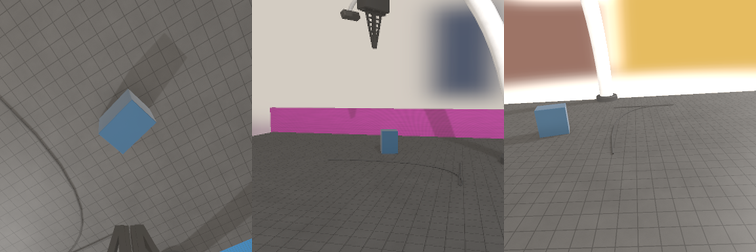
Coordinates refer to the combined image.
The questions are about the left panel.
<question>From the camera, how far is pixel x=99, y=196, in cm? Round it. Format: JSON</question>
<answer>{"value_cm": 51}</answer>
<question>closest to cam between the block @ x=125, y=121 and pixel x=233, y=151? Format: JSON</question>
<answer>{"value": "block @ x=125, y=121"}</answer>
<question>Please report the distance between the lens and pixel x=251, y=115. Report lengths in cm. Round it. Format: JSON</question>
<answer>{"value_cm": 47}</answer>
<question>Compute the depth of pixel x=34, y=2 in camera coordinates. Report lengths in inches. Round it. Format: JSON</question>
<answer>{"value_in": 15}</answer>
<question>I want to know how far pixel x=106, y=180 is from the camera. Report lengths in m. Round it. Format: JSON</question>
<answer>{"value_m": 0.50}</answer>
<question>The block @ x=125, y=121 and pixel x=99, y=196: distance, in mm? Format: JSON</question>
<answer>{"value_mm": 199}</answer>
